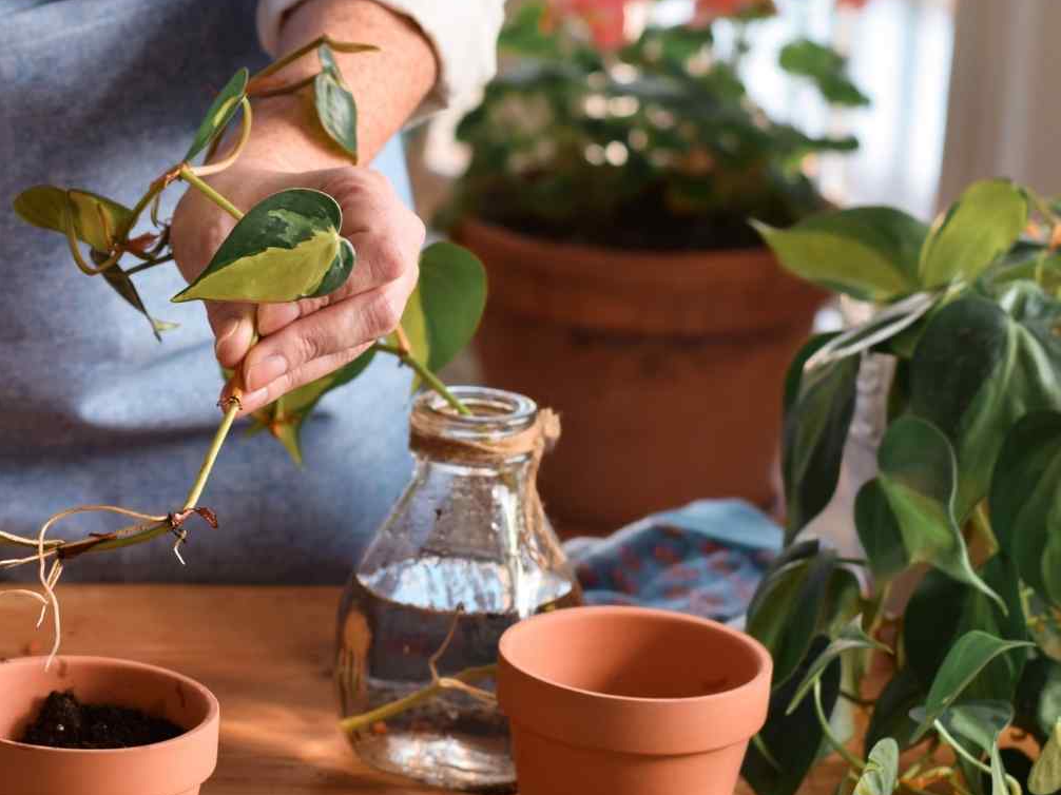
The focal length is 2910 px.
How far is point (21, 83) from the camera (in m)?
1.437
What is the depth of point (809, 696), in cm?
120.9
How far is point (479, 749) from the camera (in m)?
1.239
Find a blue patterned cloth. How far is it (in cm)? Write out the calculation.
Position in the image: (680, 559)
Endpoints: (578, 574), (779, 543)
Size in pixels = sqrt((779 - 578)^2 + (574 - 543)^2) = 203 px
Actual size ≈ 10.4 cm
Depth = focal length * actual size / size in pixels = 2910 * 10.4 / 203 = 149.1 cm
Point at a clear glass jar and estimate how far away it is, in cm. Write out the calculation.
Position in the image: (449, 595)
Endpoints: (411, 777), (495, 390)
Size in pixels = sqrt((495 - 411)^2 + (777 - 390)^2) = 396 px
Actual size ≈ 16.9 cm
Depth = focal length * actual size / size in pixels = 2910 * 16.9 / 396 = 124.2 cm
